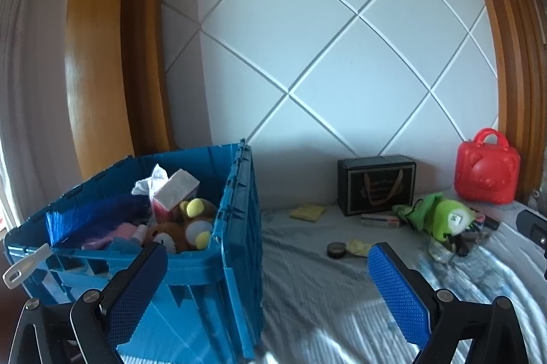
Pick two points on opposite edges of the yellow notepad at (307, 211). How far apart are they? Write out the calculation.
True span: about 10.5 cm
Opposite edges: (294, 209), (321, 215)
Span in the image = sqrt((321 - 294)^2 + (215 - 209)^2) = 28 px
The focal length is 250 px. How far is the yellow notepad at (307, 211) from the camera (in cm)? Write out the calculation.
Distance from the camera = focal length * true span / span in the image = 250 * 10.5 / 28 = 93.8 cm
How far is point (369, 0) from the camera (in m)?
0.708
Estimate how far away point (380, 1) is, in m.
0.705
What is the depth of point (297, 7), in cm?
73.6
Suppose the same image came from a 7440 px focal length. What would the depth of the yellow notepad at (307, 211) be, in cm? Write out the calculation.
Distance from the camera = focal length * true span / span in the image = 7440 * 10.5 / 28 = 2790.0 cm
